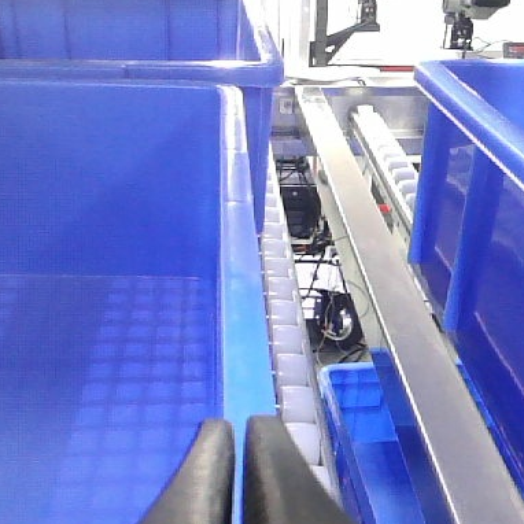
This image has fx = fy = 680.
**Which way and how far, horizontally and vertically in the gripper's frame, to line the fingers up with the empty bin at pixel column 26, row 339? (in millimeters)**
left by 146; down by 134

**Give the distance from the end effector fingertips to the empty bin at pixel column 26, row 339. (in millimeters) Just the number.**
387

